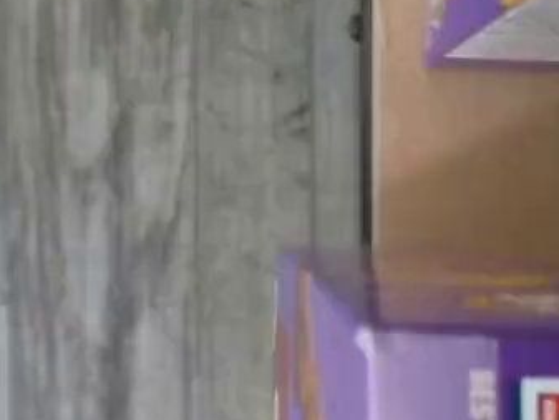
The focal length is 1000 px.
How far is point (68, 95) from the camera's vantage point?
39.8 cm

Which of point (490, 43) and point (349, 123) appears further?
point (349, 123)

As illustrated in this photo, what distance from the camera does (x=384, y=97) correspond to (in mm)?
337

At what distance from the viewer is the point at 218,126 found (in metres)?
0.402

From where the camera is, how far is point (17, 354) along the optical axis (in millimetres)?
398

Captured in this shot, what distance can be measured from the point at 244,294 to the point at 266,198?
0.040 meters

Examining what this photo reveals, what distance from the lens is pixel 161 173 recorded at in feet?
1.314

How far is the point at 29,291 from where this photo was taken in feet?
1.305

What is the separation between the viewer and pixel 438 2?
12.15 inches

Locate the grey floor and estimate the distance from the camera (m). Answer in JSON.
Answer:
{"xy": [30, 136], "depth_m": 0.397}

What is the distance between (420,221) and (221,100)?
10.7cm

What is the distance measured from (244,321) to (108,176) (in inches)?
3.15

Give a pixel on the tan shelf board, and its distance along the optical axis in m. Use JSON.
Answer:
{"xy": [529, 168], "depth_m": 0.337}

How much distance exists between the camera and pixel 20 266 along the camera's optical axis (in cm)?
39.7

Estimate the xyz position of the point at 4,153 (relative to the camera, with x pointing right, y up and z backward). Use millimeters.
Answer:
(-110, 23, -397)

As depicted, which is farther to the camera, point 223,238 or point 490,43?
point 223,238

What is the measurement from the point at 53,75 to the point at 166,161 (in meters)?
0.056

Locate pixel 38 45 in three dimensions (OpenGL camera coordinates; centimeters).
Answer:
(-9.6, 6.5, -39.7)

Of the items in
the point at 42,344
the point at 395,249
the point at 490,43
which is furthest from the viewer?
the point at 42,344
